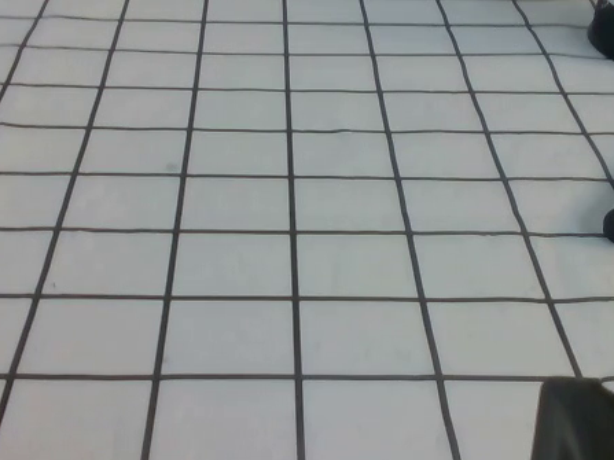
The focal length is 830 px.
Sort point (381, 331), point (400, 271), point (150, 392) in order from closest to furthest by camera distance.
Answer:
point (150, 392) < point (381, 331) < point (400, 271)

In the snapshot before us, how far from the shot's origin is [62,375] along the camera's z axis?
280mm

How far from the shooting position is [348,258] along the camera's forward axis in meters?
0.333

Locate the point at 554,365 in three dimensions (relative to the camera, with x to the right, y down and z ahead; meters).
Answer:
(0.086, 0.048, 0.292)

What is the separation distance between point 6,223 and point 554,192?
0.236 metres

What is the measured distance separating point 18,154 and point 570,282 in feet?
0.812

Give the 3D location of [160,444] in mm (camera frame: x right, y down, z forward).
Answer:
(-46, 68, 259)

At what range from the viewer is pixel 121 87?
435mm

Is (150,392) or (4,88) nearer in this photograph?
(150,392)

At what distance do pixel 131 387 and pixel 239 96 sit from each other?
0.198 m

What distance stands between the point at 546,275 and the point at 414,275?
0.052 metres

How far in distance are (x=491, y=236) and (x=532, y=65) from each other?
16.0 cm

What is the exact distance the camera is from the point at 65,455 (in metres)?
0.255

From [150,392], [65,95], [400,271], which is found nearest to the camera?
[150,392]

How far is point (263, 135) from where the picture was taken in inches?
15.87

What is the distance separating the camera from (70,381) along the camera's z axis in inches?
10.95

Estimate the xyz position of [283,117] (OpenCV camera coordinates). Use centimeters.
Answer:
(-1.2, -5.6, 41.7)

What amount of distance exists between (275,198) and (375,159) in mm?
56

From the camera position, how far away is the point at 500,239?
1.137 feet

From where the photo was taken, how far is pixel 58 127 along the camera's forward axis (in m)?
0.401

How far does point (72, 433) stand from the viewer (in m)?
0.261

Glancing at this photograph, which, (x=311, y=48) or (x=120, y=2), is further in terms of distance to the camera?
(x=120, y=2)

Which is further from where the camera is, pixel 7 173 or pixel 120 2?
pixel 120 2
